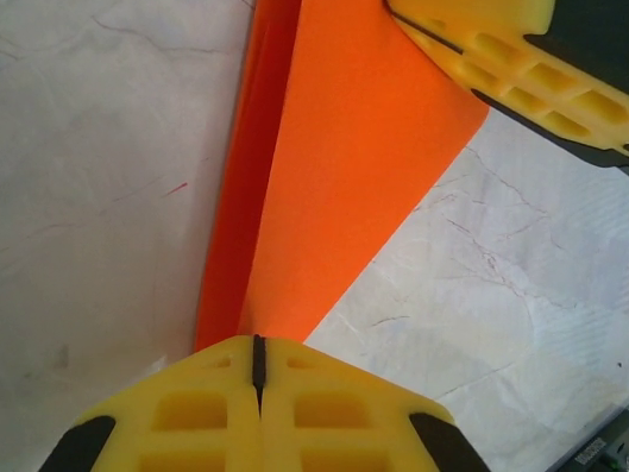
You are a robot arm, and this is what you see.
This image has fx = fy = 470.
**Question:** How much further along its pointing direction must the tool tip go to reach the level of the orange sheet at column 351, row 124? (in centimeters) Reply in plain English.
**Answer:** To be level with the orange sheet, the gripper must still advance 3.6cm.

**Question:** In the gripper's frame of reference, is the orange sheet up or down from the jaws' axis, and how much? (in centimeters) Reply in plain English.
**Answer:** In the wrist camera image, the vertical offset of the orange sheet from the gripper's pointing line is 3.8cm up.

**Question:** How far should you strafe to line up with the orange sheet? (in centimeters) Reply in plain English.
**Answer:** The lateral offset of the orange sheet from the gripper fingertips is 2.1cm to the right.

